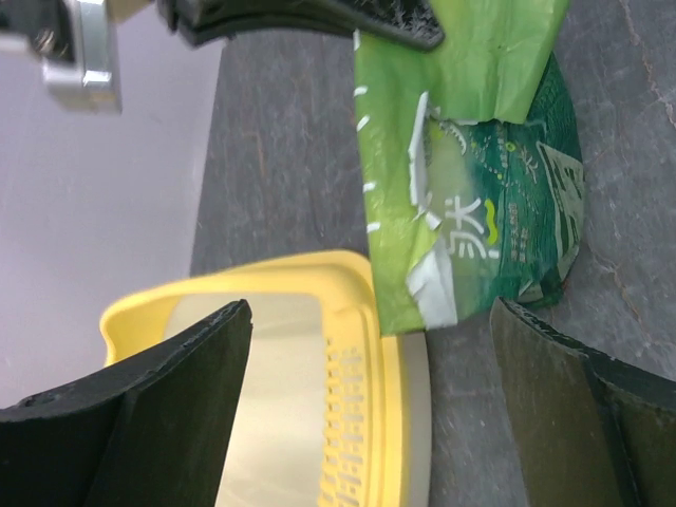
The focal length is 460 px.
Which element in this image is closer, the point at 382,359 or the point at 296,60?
the point at 382,359

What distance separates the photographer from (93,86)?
0.176 meters

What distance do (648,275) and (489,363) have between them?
0.128 metres

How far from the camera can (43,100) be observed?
0.623 m

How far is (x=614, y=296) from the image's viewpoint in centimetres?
29.1

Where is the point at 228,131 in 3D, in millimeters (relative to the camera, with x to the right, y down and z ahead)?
(-169, -191, 731)

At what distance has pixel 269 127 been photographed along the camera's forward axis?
649 millimetres

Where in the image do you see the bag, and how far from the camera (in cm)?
(472, 190), 21.6 cm

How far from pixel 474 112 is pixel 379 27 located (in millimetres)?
62

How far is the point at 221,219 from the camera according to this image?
0.684 metres

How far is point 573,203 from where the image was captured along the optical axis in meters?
0.268

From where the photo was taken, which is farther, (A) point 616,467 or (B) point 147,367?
(B) point 147,367

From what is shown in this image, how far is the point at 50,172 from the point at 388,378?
0.542m

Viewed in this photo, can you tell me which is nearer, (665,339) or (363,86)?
(363,86)

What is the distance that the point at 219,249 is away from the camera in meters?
0.671

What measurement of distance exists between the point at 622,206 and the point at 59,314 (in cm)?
63.3

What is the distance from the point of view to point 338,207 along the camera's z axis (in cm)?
50.9

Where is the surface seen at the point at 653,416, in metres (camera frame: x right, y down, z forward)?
(0.045, 0.024, 0.061)
